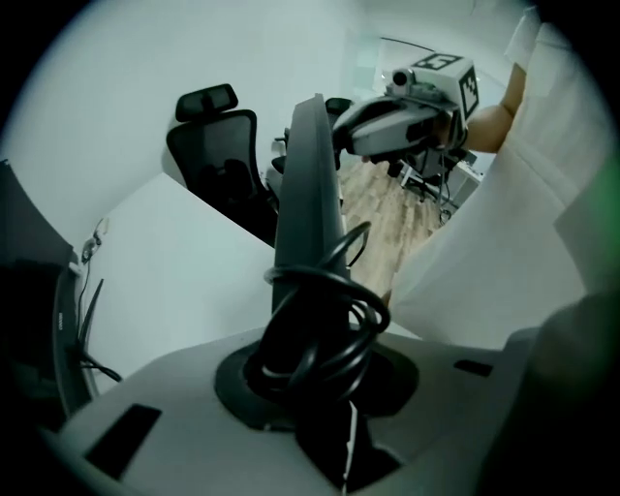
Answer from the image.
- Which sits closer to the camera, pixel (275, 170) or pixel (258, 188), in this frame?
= pixel (258, 188)
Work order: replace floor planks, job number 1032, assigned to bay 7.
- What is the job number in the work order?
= 1032
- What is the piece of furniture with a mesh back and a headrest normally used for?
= Sitting on
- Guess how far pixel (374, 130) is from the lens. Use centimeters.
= 10.2
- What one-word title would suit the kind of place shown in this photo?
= Office
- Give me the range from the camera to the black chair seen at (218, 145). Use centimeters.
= 64.9
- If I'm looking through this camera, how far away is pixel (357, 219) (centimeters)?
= 147.4
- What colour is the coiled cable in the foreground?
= Black
